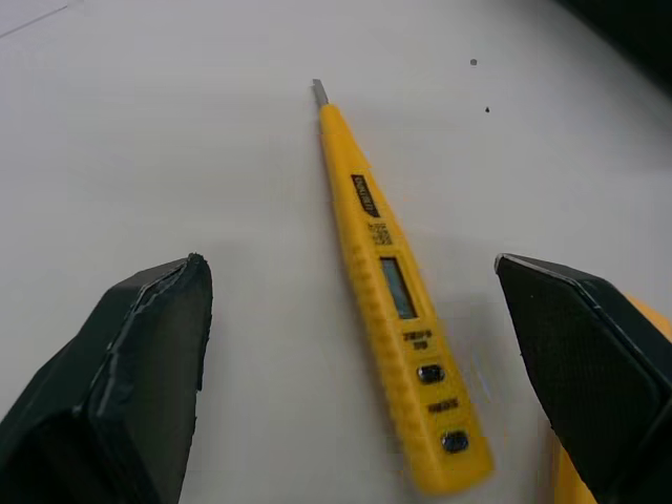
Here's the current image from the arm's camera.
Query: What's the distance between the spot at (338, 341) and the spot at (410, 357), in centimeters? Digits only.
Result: 2.1
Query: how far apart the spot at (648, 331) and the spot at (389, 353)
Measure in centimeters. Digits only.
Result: 5.2
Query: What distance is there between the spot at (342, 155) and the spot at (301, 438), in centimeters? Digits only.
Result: 8.3
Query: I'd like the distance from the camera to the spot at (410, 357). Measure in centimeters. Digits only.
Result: 9.6
